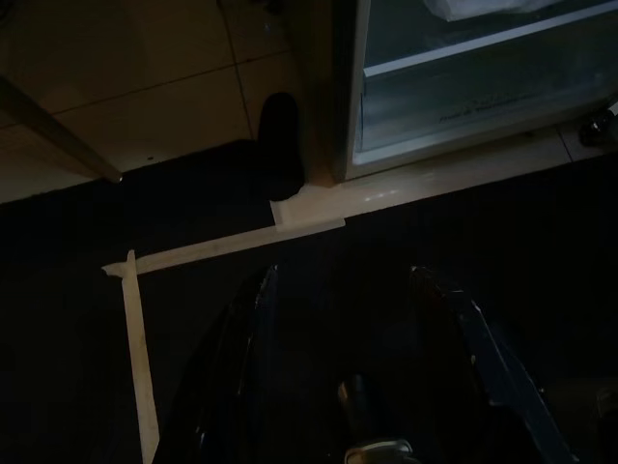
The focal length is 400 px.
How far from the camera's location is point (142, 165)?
33.85 inches

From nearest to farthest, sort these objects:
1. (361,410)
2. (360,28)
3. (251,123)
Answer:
(360,28), (361,410), (251,123)

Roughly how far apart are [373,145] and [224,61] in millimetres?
433

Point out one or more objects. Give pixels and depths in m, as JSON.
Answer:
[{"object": "dark mat", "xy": [166, 333], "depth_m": 0.766}]

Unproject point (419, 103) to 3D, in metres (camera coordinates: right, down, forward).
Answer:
(0.180, -0.211, 0.658)

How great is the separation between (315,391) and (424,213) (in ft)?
1.319

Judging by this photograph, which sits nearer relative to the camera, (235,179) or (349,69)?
(349,69)

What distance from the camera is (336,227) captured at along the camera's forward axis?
0.796m

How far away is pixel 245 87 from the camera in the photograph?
89.0 cm

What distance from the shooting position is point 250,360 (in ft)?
0.254

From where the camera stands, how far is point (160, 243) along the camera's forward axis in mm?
812

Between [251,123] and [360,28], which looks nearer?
[360,28]

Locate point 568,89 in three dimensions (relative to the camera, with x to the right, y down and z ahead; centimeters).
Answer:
(47.3, -26.0, 72.4)

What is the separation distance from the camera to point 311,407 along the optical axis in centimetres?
72.2

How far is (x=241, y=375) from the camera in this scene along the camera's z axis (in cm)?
7.3

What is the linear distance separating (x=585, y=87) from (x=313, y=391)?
2.482 ft

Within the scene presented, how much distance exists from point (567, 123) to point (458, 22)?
0.468 m

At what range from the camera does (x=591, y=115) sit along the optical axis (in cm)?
79.4
